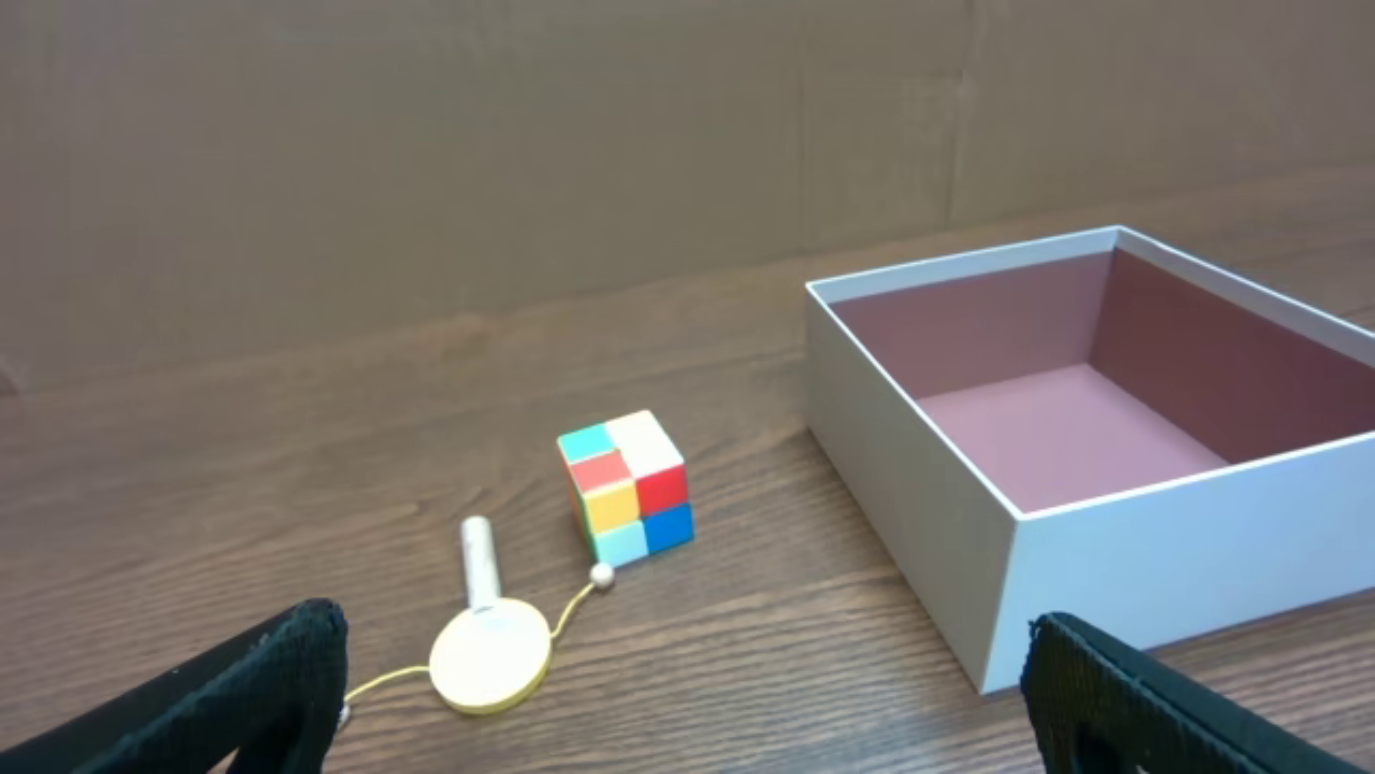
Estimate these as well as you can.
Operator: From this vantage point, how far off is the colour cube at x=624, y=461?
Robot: 32.4 cm
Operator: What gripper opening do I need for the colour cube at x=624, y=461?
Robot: 5.0 cm
